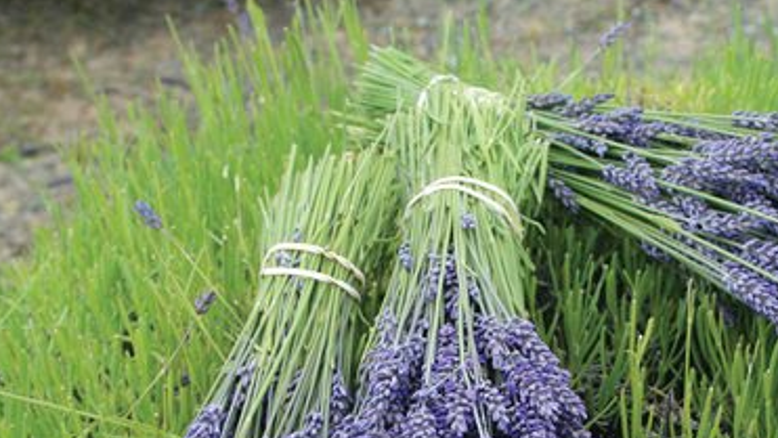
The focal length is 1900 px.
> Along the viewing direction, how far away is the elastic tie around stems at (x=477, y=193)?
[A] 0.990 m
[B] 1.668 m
[A]
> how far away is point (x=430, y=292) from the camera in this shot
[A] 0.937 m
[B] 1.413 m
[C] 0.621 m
[A]
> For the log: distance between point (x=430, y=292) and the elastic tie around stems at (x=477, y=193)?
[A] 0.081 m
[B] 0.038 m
[A]
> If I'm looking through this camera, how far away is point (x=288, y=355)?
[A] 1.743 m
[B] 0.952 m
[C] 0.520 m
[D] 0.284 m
[B]
